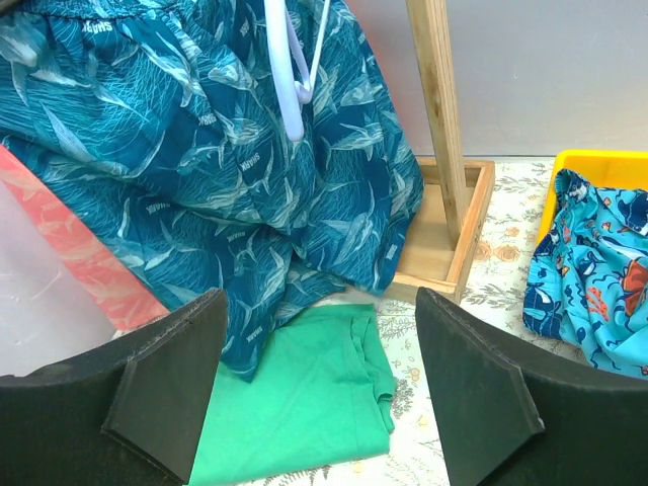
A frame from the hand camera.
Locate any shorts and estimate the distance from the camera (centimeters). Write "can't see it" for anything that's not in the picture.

193,152, 38.4 cm

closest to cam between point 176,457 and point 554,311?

Of point 176,457 and point 554,311, the camera is closer to point 176,457.

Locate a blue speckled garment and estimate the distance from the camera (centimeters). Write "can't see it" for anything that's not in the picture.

596,273, 41.2 cm

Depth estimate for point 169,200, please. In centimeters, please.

Measured from the camera, point 169,200 is 41.7 cm away.

